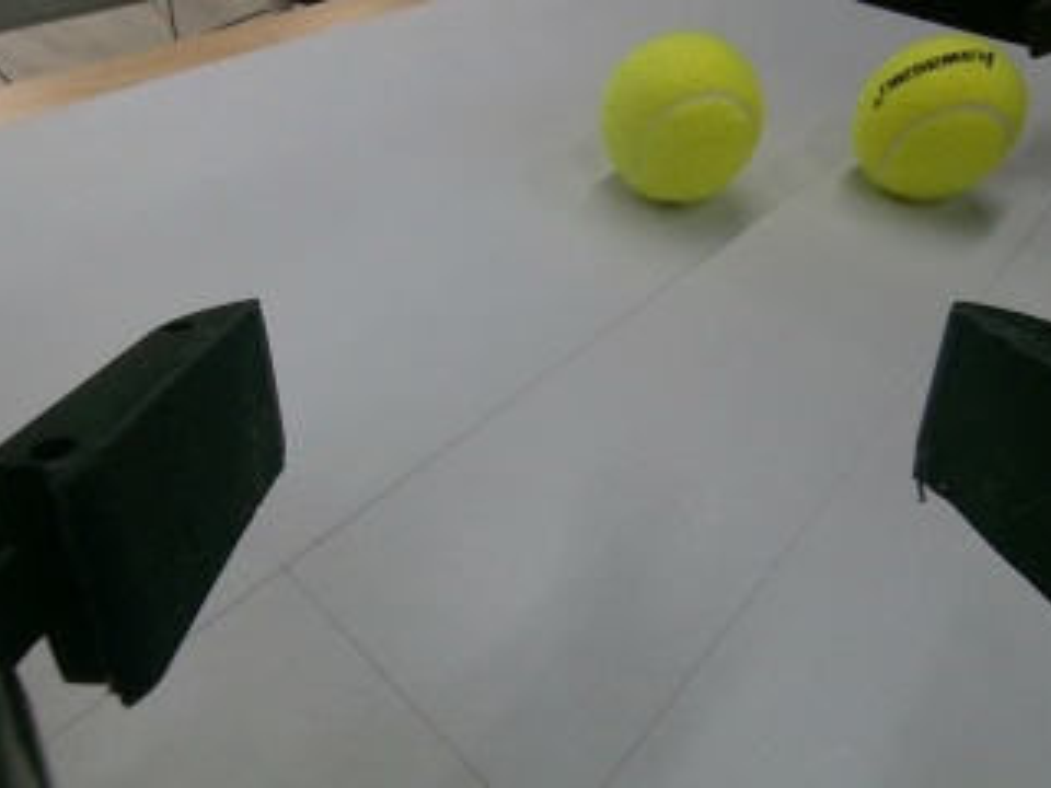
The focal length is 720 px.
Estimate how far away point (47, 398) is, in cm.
21.2
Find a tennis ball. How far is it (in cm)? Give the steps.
Pixel: (684, 93)
Edges: (602, 118), (760, 118)
Span in the image = 760 - 602 = 158 px
Real span ~ 6.2 cm
Distance from the camera = focal length * real span / span in the image = 720 * 6.2 / 158 = 28.3 cm
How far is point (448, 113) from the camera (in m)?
0.362
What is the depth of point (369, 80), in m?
0.387
